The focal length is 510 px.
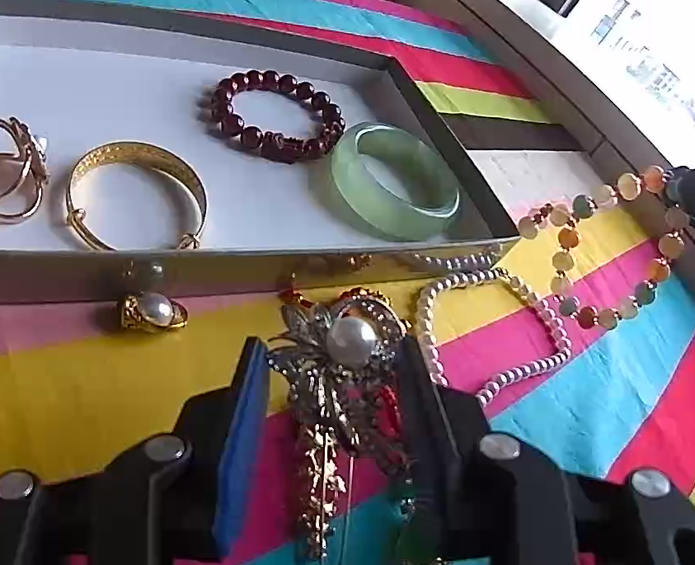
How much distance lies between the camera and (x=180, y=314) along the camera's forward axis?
6.92 inches

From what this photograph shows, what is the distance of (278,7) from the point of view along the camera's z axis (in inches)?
15.33

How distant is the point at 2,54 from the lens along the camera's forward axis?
20.4 cm

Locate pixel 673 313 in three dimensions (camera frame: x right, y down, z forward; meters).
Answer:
(0.306, 0.036, 0.409)

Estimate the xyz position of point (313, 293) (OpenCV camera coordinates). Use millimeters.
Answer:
(-15, 5, 221)

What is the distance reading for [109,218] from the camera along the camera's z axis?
18.9 centimetres

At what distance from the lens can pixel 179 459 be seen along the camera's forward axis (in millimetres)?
77

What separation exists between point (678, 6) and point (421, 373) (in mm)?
1065

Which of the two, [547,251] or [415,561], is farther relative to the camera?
[547,251]

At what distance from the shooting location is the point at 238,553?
14.3cm

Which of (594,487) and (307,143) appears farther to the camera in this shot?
(307,143)

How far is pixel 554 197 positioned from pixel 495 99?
0.145 m

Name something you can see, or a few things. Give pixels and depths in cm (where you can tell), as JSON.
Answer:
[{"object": "green jade bangle", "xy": [394, 179]}, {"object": "pearl brooch", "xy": [348, 345]}, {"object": "window sill", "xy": [539, 30]}, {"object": "green pendant", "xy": [414, 543], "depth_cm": 16.8}, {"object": "white pearl necklace", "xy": [500, 328]}, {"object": "gold bangle", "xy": [136, 195]}]

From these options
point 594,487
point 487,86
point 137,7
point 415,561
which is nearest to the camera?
point 594,487

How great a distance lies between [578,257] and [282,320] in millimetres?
262

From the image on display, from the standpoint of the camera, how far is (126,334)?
6.62 inches

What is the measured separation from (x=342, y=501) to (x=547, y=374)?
0.149 m

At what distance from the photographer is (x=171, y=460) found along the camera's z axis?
0.077m
